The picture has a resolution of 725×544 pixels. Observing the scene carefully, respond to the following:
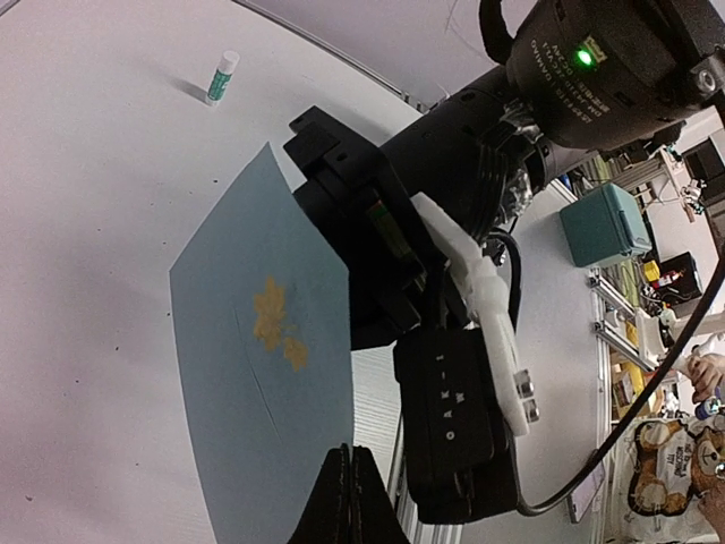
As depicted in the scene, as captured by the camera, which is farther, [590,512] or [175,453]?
[590,512]

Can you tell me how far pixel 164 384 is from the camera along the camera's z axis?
31.1cm

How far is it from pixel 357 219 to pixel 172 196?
32.6 cm

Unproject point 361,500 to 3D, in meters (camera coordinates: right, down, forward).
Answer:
(0.002, 0.047, 0.068)

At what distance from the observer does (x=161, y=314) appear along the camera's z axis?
33.1 cm

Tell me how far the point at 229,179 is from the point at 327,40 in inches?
15.06

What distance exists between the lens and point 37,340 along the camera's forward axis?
0.26 metres

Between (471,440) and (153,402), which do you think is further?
(153,402)

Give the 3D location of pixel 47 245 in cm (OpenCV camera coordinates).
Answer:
(-28.8, -1.9, 28.6)

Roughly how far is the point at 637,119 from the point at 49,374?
16.02 inches

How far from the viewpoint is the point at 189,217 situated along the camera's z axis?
377 millimetres

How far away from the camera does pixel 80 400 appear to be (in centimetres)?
26.5

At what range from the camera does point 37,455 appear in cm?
22.5

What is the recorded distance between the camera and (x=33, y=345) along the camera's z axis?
0.836 feet

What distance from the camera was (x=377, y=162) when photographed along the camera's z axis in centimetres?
10.7

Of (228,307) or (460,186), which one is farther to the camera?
(228,307)

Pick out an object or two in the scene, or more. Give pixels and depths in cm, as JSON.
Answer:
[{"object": "worktop", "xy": [92, 227], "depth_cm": 31.7}, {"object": "glue stick", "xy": [223, 77], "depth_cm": 39.4}]

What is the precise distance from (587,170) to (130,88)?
426.5cm
